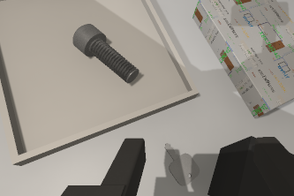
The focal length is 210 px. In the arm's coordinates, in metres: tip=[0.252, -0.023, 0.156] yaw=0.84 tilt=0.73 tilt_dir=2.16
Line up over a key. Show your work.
Key: pixel (182, 167)
Spot straight below the gripper: (169, 164)
Offset right in the picture ≈ 0.013 m
Offset up in the picture ≈ -0.002 m
Picture right, in the arm's axes = (cos(yaw), sin(yaw)) = (cos(0.84), sin(0.84)) = (0.667, 0.745)
Picture up, in the arm's axes = (-sin(yaw), cos(yaw)) = (-0.745, 0.667)
Move = offset right × picture right + offset up × picture up = 0.013 × (0.667, 0.745) + (-0.002) × (-0.745, 0.667) = (0.010, 0.008) m
Target = tip + move = (0.252, -0.023) + (0.010, 0.008) = (0.262, -0.015) m
Length of the move = √(0.010² + 0.008²) = 0.013 m
Already lined up (within 0.02 m)? 0.013 < 0.02, so yes
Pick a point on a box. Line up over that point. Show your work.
Box: pixel (260, 47)
Spot straight below the gripper: (169, 164)
Offset right in the picture ≈ 0.106 m
Offset up in the picture ≈ 0.137 m
Picture right, in the arm's axes = (cos(yaw), sin(yaw)) = (cos(0.84), sin(0.84)) = (0.667, 0.745)
Picture up, in the arm's axes = (-sin(yaw), cos(yaw)) = (-0.745, 0.667)
Move = offset right × picture right + offset up × picture up = 0.106 × (0.667, 0.745) + 0.137 × (-0.745, 0.667) = (-0.031, 0.170) m
Target = tip + move = (0.252, -0.023) + (-0.031, 0.170) = (0.221, 0.147) m
Length of the move = √((-0.031)² + 0.170²) = 0.173 m
Already lined up (within 0.02 m)? 0.173 ≥ 0.02, so no
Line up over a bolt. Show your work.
Bolt: pixel (96, 46)
Spot straight below the gripper: (169, 164)
Offset right in the picture ≈ -0.083 m
Offset up in the picture ≈ 0.116 m
Picture right, in the arm's axes = (cos(yaw), sin(yaw)) = (cos(0.84), sin(0.84)) = (0.667, 0.745)
Picture up, in the arm's axes = (-sin(yaw), cos(yaw)) = (-0.745, 0.667)
Move = offset right × picture right + offset up × picture up = -0.083 × (0.667, 0.745) + 0.116 × (-0.745, 0.667) = (-0.142, 0.016) m
Target = tip + move = (0.252, -0.023) + (-0.142, 0.016) = (0.110, -0.007) m
Length of the move = √((-0.142)² + 0.016²) = 0.143 m
Already lined up (within 0.02 m)? 0.143 ≥ 0.02, so no
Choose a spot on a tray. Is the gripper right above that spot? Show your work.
Tray: pixel (66, 78)
Spot straight below the gripper: (169, 164)
Offset right in the picture ≈ -0.114 m
Offset up in the picture ≈ 0.087 m
Picture right, in the arm's axes = (cos(yaw), sin(yaw)) = (cos(0.84), sin(0.84)) = (0.667, 0.745)
Picture up, in the arm's axes = (-sin(yaw), cos(yaw)) = (-0.745, 0.667)
Move = offset right × picture right + offset up × picture up = -0.114 × (0.667, 0.745) + 0.087 × (-0.745, 0.667) = (-0.141, -0.027) m
Target = tip + move = (0.252, -0.023) + (-0.141, -0.027) = (0.111, -0.050) m
Length of the move = √((-0.141)² + (-0.027)²) = 0.144 m
Lined up (within 0.02 m)? 0.144 ≥ 0.02, so no
